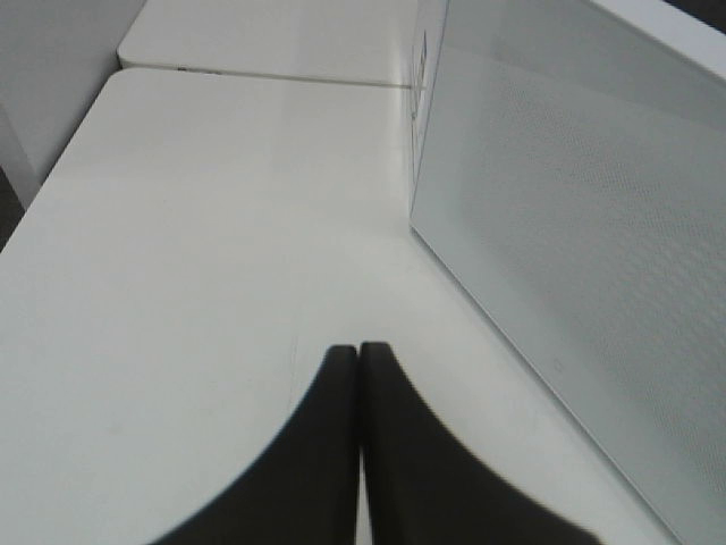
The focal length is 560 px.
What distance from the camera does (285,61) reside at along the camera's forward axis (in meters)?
0.701

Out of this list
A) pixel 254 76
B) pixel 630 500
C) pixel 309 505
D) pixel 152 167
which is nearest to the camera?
pixel 309 505

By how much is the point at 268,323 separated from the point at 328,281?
63 millimetres

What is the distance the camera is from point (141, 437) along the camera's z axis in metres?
0.366

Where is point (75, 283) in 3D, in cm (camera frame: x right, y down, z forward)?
(-22.8, 2.8, 45.1)

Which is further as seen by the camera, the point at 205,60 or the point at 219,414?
the point at 205,60

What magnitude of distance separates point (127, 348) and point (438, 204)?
0.261 meters

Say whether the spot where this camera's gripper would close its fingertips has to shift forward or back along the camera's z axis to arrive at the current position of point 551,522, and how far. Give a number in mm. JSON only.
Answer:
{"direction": "back", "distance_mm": 60}

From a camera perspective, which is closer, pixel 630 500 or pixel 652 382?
pixel 652 382

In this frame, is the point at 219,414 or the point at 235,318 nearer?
the point at 219,414

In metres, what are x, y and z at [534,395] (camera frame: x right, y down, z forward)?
(0.124, 0.105, 0.400)

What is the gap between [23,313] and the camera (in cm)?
42.9

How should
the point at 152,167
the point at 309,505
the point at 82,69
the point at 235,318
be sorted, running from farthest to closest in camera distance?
the point at 82,69 > the point at 152,167 > the point at 235,318 > the point at 309,505

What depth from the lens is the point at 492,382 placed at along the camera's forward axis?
1.334 feet

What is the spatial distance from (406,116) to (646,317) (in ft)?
1.285

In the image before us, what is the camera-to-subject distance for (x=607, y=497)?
35.4 cm

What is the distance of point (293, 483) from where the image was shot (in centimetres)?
7.1

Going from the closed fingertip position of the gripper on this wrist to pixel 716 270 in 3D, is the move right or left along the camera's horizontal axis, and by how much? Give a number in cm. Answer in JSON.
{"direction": "right", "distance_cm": 16.4}

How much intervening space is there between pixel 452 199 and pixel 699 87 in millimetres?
212

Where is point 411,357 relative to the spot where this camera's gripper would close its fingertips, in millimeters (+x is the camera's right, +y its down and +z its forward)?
(38, 50, 297)

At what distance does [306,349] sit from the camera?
16.45 inches

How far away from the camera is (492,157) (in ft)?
1.243

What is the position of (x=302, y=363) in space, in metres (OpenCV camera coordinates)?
(-0.043, 0.085, 0.409)

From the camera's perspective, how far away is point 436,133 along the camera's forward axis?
16.92 inches

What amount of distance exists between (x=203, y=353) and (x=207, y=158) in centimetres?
23.2

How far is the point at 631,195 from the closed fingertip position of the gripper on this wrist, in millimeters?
226

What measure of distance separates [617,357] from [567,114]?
0.144m
